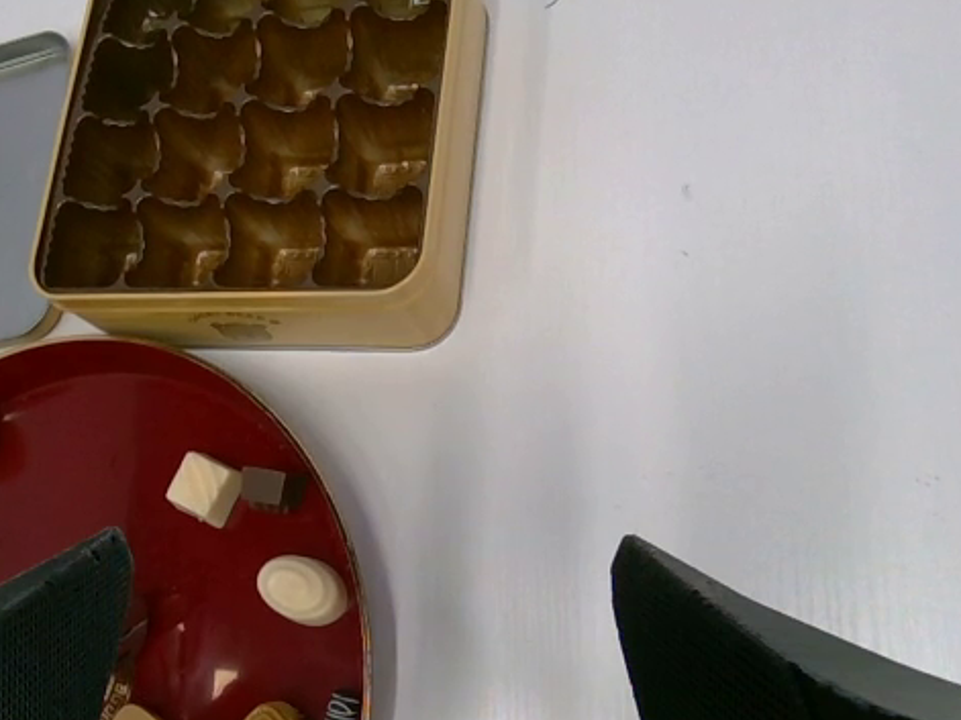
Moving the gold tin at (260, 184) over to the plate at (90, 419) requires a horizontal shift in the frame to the left.
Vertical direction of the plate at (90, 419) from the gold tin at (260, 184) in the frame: down
